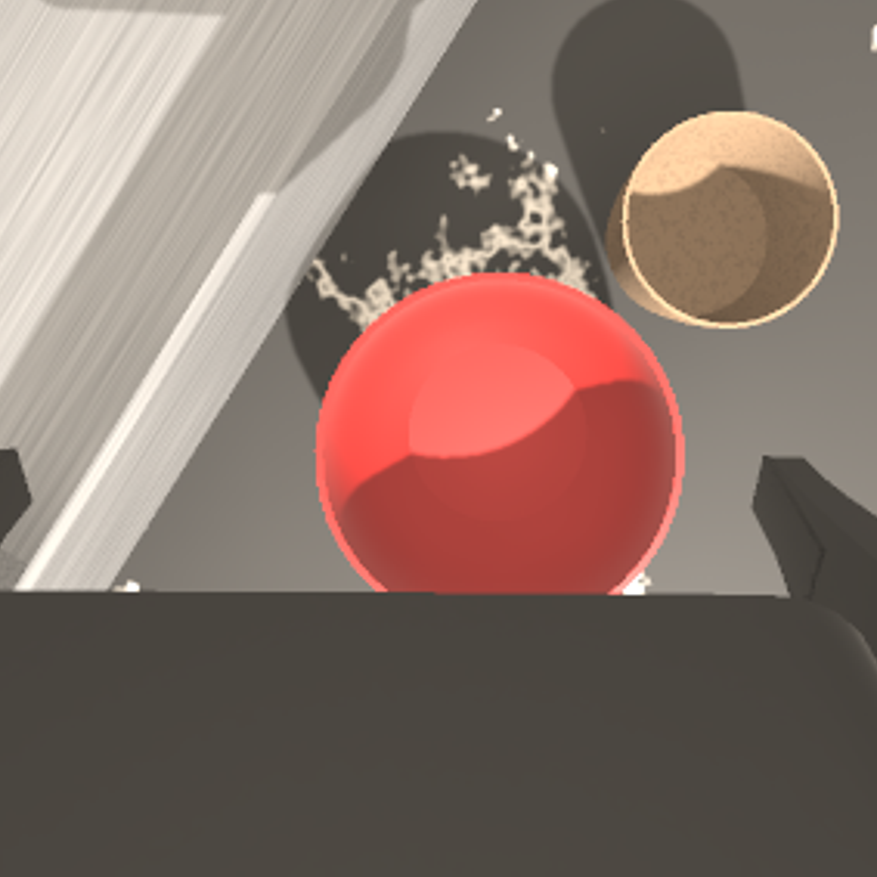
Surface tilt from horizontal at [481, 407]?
0 deg

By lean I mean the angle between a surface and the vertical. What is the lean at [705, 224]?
90 deg

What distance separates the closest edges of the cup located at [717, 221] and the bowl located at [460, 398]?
0.9 centimetres

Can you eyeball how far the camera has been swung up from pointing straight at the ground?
9 deg

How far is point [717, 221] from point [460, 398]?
9.3 centimetres

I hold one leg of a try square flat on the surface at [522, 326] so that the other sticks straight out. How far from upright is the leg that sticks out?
51 deg

